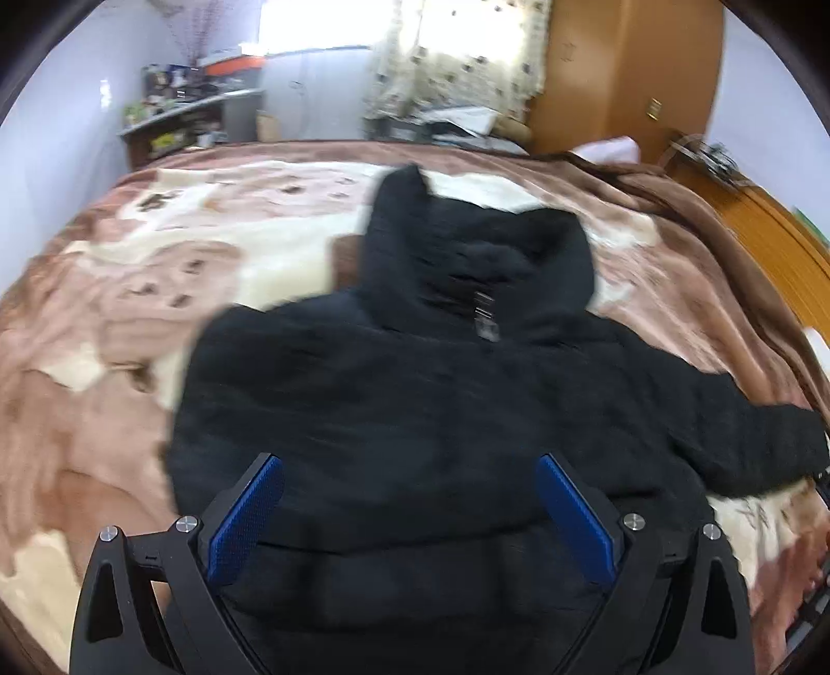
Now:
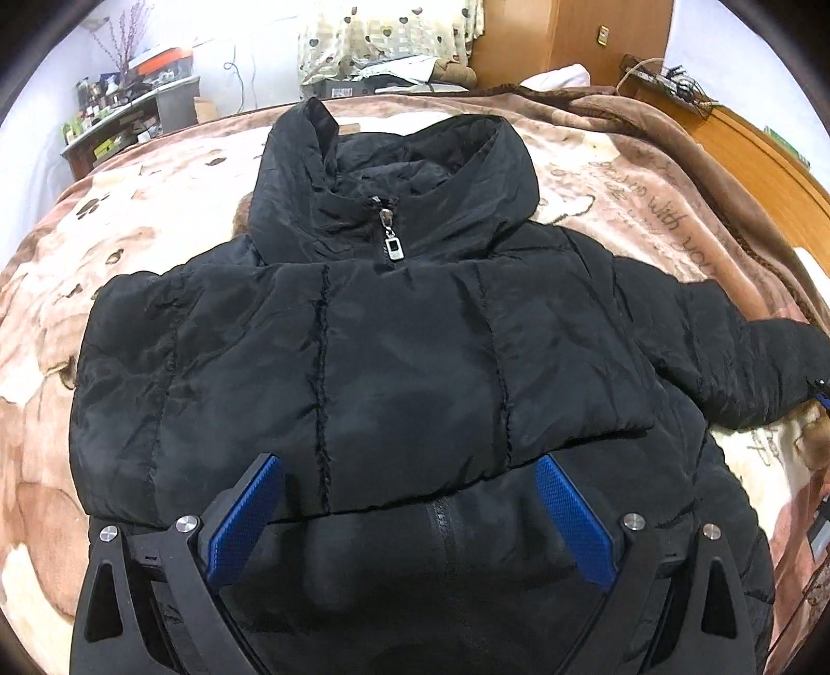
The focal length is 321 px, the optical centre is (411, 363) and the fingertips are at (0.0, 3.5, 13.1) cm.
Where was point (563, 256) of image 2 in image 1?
[610, 348]
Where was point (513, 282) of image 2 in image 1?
[574, 370]
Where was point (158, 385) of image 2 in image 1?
[289, 422]
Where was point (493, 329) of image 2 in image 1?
[558, 409]
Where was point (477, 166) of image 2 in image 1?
[556, 263]
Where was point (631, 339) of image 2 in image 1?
[654, 421]
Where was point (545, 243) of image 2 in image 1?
[596, 334]
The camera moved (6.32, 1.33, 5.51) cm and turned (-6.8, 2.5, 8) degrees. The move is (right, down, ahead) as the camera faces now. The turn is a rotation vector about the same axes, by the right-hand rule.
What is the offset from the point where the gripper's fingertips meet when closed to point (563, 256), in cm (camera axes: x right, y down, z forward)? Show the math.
In image 1: (610, 348)
Lens distortion: too large to triangulate
Depth by eye ≈ 24.2 cm
Right of the camera ≈ 13.0 cm
Down from the camera ≈ -9.2 cm
From the fingertips = (right, down, depth) − fingertips = (13.0, -9.2, 24.2) − (0.0, 3.5, 13.1) = (13.0, -12.7, 11.1) cm
Between the fingers? no
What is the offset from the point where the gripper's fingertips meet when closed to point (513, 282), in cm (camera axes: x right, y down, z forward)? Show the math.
In image 1: (574, 370)
Lens distortion: too large to triangulate
Depth by eye ≈ 21.0 cm
Right of the camera ≈ 7.1 cm
Down from the camera ≈ -5.6 cm
From the fingertips = (right, down, depth) − fingertips = (7.1, -5.6, 21.0) − (0.0, 3.5, 13.1) = (7.1, -9.1, 7.9) cm
Between the fingers? no
